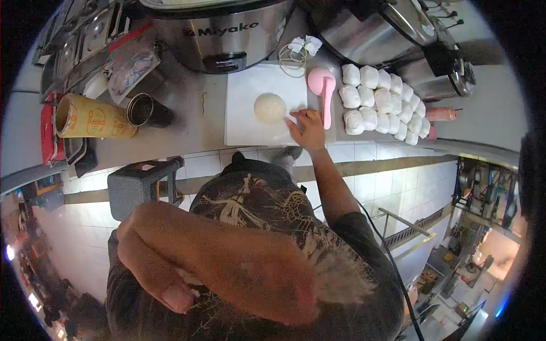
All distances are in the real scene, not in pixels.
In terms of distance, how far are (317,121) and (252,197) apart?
0.295m

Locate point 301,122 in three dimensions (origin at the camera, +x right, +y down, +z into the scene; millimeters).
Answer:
(101, -156, 483)

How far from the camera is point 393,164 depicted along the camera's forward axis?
5.412 feet

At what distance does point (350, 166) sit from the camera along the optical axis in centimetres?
153.4

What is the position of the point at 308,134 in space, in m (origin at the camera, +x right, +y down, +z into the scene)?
(0.120, -0.119, 0.478)

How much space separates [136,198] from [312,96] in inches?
37.67

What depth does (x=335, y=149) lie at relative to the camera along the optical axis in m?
1.398

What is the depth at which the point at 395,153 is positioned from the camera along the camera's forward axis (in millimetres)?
1515

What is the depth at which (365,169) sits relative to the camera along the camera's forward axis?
1.581m

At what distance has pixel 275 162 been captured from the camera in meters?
1.283

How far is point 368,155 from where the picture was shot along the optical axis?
1468 millimetres

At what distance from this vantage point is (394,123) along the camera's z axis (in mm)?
564

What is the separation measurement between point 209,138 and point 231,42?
0.989 ft

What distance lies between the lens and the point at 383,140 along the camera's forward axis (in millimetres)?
1404

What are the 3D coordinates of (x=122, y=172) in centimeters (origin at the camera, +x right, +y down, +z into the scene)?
(-77.7, -2.1, 70.2)
